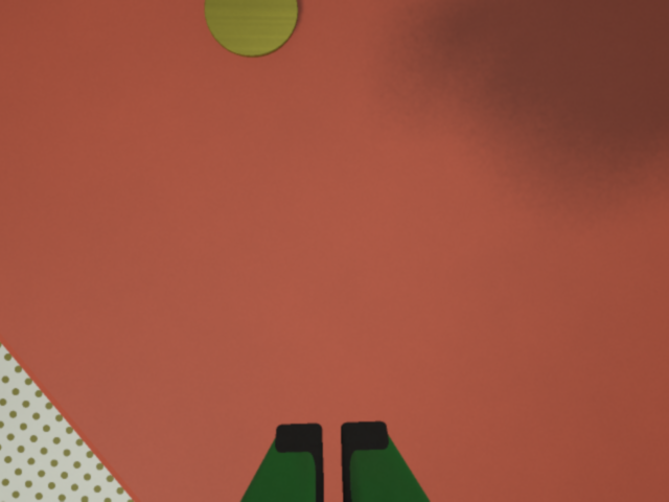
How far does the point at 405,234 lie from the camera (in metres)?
0.184

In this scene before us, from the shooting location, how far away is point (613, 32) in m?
0.190

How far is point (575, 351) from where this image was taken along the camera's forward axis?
18.7 centimetres

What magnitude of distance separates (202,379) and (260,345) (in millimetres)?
16

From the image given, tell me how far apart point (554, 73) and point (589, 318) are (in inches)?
2.50

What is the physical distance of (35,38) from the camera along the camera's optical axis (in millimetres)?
178

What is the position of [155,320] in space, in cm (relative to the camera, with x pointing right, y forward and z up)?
(-4.4, 17.9, -1.7)

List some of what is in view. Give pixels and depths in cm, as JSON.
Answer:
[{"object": "coin", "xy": [251, 24], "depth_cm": 18.0}]

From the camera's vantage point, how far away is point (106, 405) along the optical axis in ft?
0.581

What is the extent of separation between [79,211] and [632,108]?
143 millimetres

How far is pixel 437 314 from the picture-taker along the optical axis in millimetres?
185

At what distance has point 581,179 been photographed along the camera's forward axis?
0.189 metres

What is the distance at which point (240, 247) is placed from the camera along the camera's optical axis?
181 mm

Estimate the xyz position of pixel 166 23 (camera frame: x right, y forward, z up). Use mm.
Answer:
(-42, 181, 56)

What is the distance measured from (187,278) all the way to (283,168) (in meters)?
0.036
